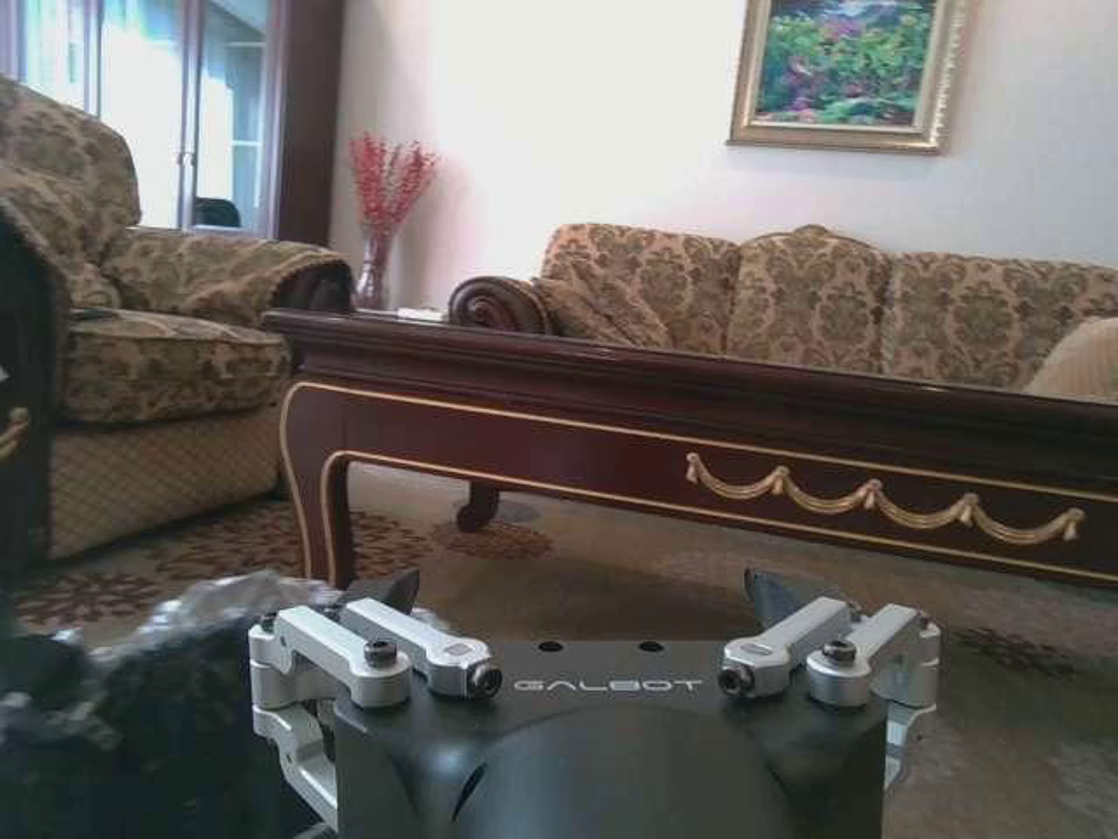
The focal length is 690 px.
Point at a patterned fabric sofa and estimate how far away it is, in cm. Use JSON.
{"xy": [821, 306], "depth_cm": 245.8}
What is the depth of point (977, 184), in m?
2.57
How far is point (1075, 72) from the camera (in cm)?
245.8
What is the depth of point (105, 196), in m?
1.76
